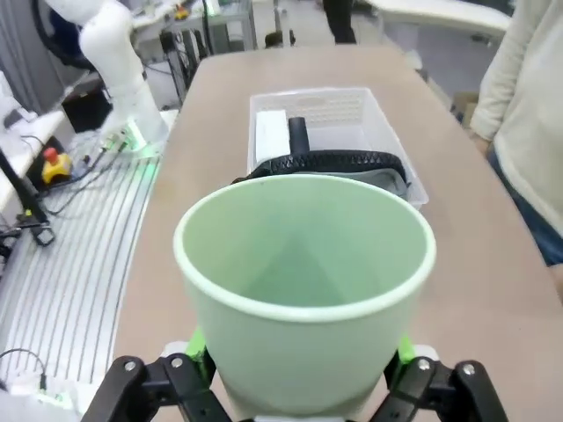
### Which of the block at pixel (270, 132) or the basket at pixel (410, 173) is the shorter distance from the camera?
the basket

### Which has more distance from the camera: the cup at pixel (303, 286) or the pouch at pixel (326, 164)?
the pouch

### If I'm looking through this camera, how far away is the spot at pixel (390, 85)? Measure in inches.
26.9 inches

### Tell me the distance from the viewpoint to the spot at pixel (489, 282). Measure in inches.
13.6 inches

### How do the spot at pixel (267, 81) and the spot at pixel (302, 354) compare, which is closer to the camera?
the spot at pixel (302, 354)

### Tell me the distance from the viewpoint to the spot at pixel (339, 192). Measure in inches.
4.7 inches

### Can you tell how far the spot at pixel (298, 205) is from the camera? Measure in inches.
5.0 inches

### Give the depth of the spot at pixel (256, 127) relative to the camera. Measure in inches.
18.4 inches

